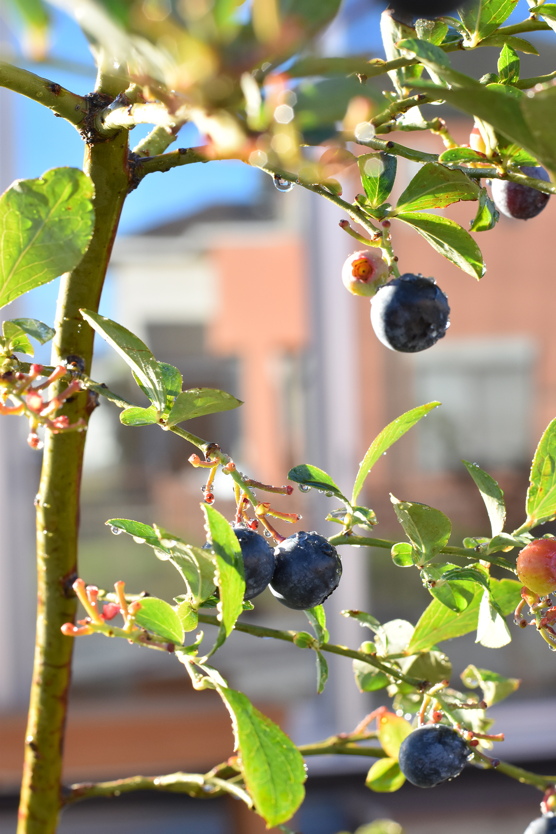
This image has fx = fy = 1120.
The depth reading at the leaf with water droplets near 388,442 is 8.9 inches.
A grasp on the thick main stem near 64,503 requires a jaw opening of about 0.3 inches.
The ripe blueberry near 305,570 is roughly 0.6 inches across.
